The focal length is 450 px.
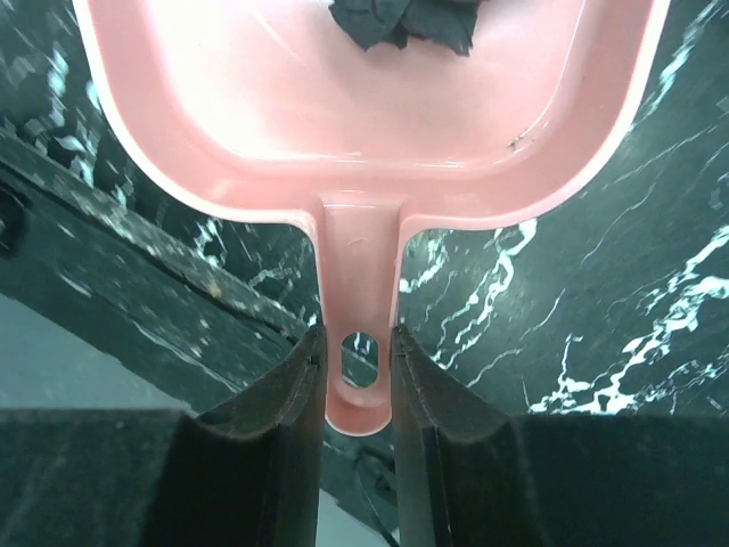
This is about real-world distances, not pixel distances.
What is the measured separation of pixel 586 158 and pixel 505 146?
0.098 ft

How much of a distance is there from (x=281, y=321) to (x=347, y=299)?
0.262 metres

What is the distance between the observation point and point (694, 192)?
296mm

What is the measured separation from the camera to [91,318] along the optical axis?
0.429m

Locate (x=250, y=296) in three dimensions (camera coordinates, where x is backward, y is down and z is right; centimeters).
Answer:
(-39.3, 1.7, -10.1)

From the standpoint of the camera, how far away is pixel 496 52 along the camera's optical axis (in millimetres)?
130

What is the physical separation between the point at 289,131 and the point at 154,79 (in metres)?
0.042

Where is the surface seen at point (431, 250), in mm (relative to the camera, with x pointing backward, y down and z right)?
(-343, -21, 51)

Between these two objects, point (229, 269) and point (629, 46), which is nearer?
point (629, 46)

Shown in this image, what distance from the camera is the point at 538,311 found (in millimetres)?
345

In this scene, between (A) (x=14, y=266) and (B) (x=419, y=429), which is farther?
(A) (x=14, y=266)

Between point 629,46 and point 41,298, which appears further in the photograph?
point 41,298

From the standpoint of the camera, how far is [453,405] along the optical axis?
0.083m

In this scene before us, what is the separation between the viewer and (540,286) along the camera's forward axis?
337mm

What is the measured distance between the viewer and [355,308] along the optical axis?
0.146 metres

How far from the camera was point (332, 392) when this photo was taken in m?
0.156

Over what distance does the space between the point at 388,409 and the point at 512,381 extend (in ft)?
0.807
